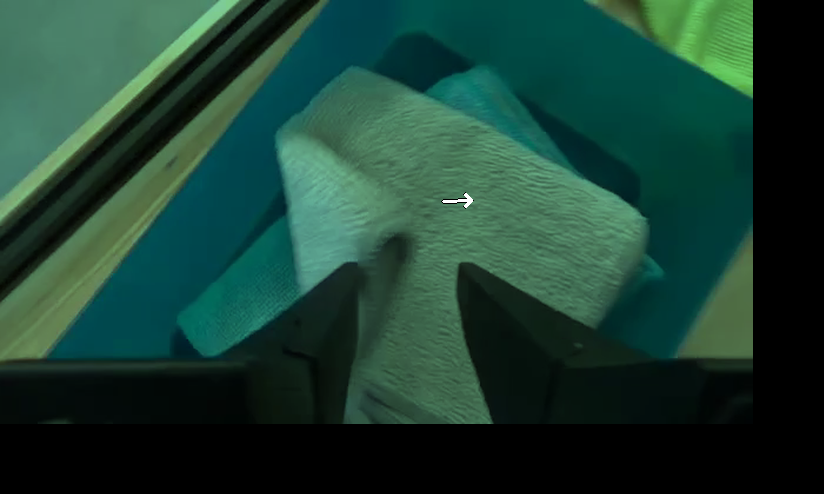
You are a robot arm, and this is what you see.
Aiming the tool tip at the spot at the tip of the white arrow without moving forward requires 0.03 m right and 0.01 m up.
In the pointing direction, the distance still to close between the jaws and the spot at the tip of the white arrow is 0.06 m.
